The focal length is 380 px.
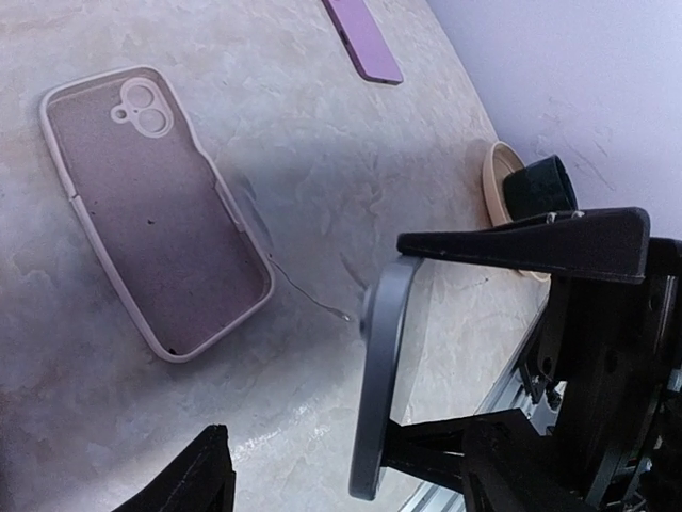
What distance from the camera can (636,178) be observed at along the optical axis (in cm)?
48.4

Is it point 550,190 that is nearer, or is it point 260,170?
point 260,170

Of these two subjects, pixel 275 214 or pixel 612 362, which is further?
pixel 275 214

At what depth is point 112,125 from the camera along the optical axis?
164 millimetres

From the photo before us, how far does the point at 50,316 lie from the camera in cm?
12.7

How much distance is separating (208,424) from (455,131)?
1.375 feet

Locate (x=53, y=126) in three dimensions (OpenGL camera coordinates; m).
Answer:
(-0.144, 0.065, -0.142)

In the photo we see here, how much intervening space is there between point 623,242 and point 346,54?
314 millimetres

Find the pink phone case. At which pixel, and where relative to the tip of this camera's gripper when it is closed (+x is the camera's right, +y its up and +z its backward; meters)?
(149, 203), offset (-0.098, 0.078, -0.078)

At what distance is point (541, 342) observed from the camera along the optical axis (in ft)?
0.499

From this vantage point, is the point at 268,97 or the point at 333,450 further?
the point at 268,97

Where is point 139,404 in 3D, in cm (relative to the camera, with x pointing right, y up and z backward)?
(-9.2, -6.7, -14.4)

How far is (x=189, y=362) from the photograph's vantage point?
16.7cm

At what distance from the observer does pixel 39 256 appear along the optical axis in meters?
0.129

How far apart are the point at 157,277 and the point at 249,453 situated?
101 millimetres

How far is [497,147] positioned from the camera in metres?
0.466

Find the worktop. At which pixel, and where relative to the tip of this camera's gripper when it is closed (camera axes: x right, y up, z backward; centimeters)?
(352, 180), offset (0.6, 10.8, -18.6)

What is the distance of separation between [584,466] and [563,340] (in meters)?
0.052

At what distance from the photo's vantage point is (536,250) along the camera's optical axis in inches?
4.00
